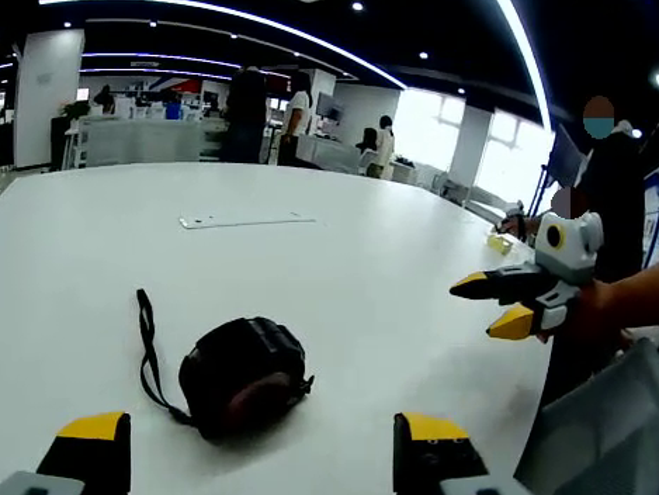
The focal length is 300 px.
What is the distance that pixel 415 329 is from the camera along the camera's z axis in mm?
381

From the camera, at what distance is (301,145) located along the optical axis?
1905 mm

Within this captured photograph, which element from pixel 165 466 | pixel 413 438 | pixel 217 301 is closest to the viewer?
pixel 413 438

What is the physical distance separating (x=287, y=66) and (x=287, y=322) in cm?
767.8

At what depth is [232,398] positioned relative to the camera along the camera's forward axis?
0.15m

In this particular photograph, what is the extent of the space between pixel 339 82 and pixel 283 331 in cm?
836.6

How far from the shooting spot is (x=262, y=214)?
0.62 m

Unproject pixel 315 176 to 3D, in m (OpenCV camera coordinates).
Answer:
(-0.054, -0.302, 1.237)

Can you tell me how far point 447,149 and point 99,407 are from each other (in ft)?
21.79

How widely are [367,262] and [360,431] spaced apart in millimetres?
351

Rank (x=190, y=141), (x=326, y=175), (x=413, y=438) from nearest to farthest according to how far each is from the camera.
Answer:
(x=413, y=438), (x=190, y=141), (x=326, y=175)

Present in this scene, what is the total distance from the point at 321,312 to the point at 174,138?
959mm

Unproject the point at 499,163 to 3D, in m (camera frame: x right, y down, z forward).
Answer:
(3.397, -1.701, 4.988)

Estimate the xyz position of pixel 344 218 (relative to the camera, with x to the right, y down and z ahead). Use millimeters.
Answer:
(40, -74, 762)

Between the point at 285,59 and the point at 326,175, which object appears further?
the point at 285,59

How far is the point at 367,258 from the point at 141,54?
676.5 centimetres

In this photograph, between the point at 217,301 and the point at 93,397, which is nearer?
the point at 93,397

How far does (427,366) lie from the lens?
0.32 metres

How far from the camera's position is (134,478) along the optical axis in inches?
4.54

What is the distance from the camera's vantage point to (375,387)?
26.7 centimetres

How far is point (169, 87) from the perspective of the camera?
5.38 m

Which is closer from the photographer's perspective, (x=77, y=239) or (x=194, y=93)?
(x=77, y=239)

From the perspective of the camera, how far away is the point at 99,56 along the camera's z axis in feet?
12.37
